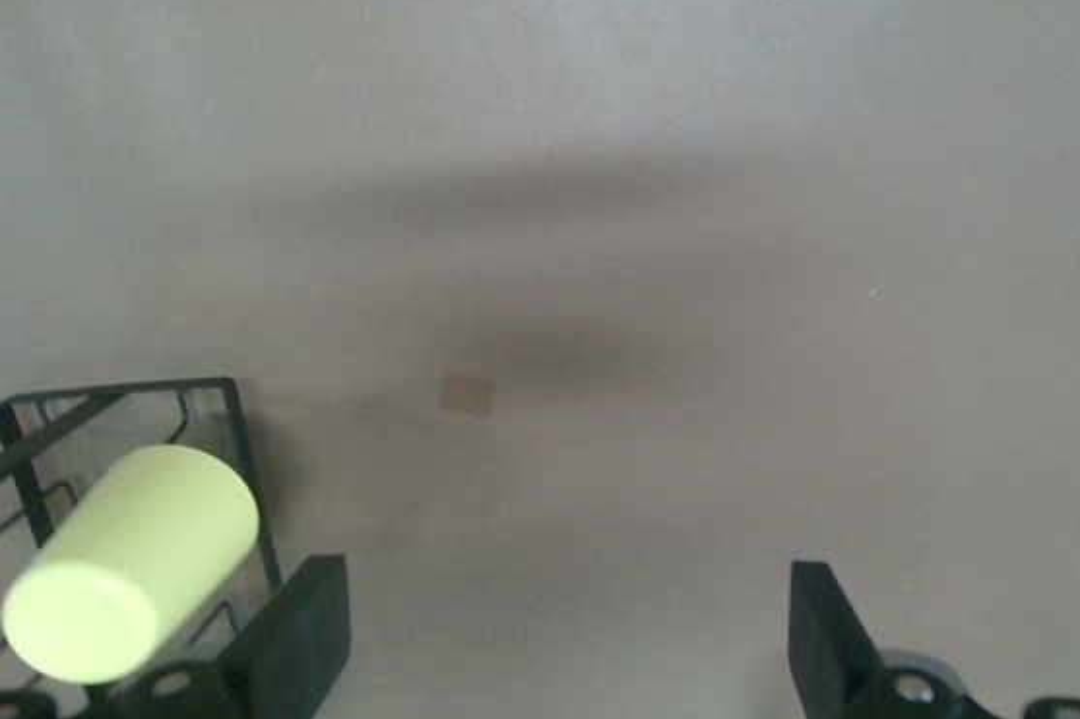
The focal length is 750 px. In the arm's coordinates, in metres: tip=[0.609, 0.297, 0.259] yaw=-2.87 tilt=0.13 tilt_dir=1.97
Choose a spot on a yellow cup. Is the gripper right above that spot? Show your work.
Yellow cup: pixel (165, 524)
Spot straight below the gripper: (592, 296)
Error right in the picture ~ -0.168 m
Error up in the picture ~ -0.056 m
Picture right, in the arm's axes = (cos(yaw), sin(yaw)) = (cos(-2.87), sin(-2.87)) = (-0.963, -0.268)
Picture up, in the arm's axes = (-sin(yaw), cos(yaw)) = (0.268, -0.963)
Move = error right * picture right + error up * picture up = -0.168 * (-0.963, -0.268) + (-0.056) * (0.268, -0.963) = (0.147, 0.099) m
Target = tip + move = (0.609, 0.297) + (0.147, 0.099) = (0.756, 0.396) m
Distance to move = sqrt(0.147**2 + 0.099**2) = 0.177 m
Lined up (within 0.02 m)? 0.177 >= 0.02, so no
